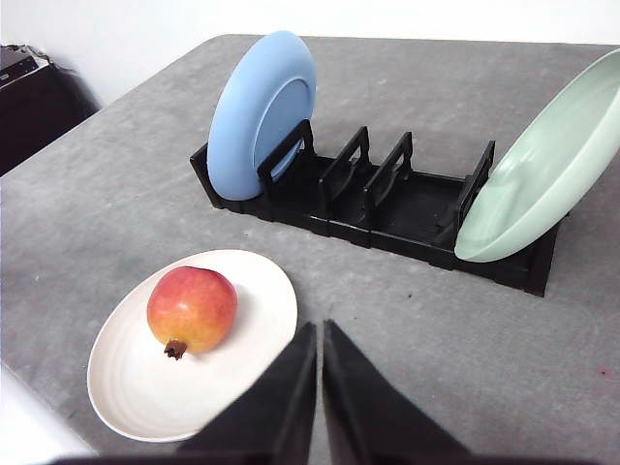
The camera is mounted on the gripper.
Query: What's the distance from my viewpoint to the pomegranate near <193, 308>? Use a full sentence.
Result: The pomegranate near <193, 308> lies at roughly 382 mm from the camera.
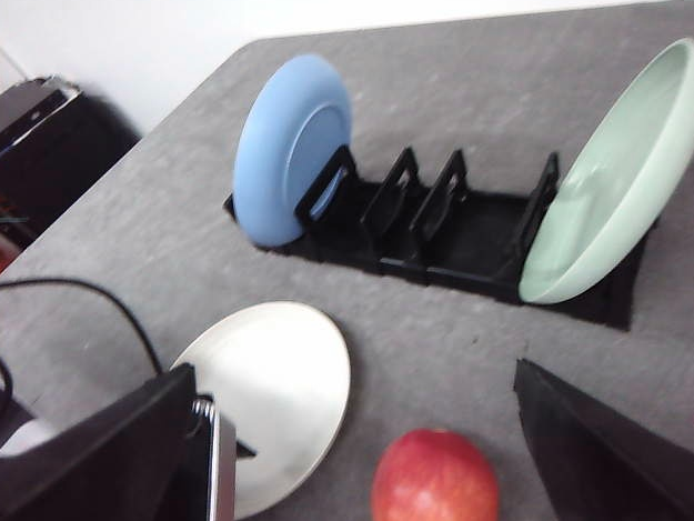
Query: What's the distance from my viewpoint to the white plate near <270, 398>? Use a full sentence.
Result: The white plate near <270, 398> lies at roughly 462 mm from the camera.
